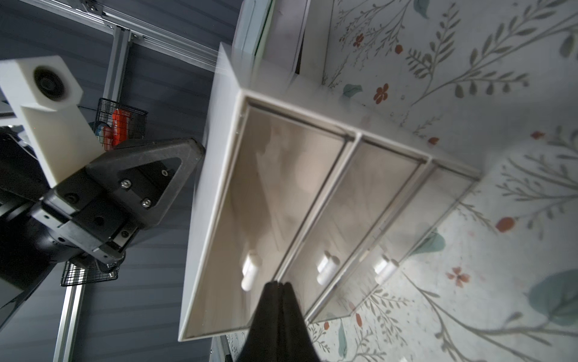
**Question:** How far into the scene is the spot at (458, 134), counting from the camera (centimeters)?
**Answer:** About 13.2cm

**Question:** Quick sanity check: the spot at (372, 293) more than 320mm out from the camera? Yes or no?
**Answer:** No

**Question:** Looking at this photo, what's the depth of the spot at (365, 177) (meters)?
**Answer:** About 0.090m

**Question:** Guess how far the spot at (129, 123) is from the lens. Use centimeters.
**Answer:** About 46.8cm

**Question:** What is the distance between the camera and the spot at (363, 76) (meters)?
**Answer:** About 0.217m

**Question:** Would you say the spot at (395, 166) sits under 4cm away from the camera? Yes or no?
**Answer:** No

